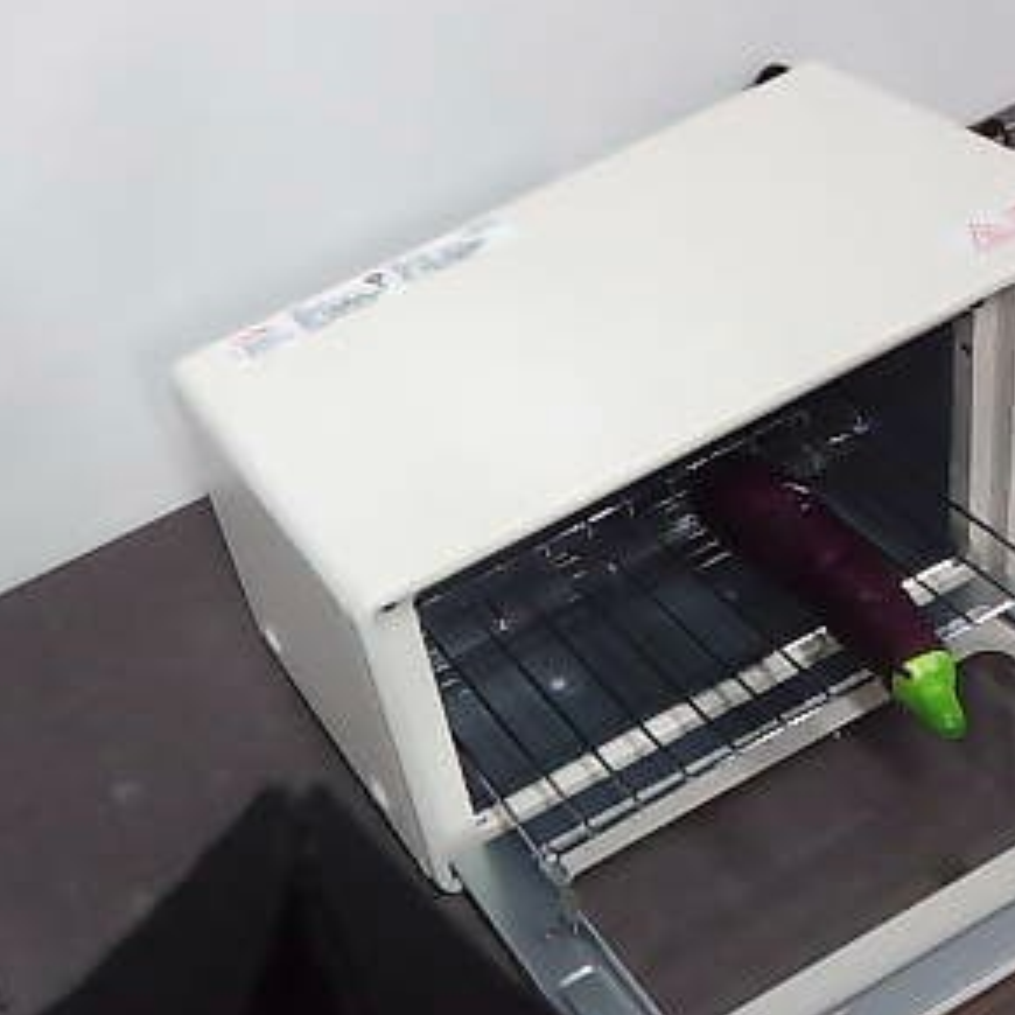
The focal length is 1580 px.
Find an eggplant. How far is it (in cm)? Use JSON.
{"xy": [775, 519], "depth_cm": 67.6}
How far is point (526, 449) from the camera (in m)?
0.614
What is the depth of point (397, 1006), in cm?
9.1
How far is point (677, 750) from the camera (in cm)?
69.5
